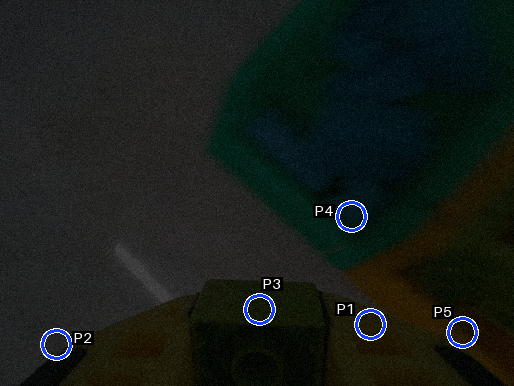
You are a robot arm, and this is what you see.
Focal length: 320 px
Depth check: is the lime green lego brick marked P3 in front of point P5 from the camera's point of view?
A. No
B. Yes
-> B. Yes
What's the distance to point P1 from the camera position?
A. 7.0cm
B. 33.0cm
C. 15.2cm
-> A. 7.0cm
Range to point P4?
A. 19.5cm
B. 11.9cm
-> A. 19.5cm
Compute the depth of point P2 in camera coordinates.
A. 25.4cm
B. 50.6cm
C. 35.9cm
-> A. 25.4cm
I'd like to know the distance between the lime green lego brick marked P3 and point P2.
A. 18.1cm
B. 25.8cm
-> B. 25.8cm
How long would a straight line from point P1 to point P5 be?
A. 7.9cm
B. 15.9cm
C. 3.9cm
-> B. 15.9cm
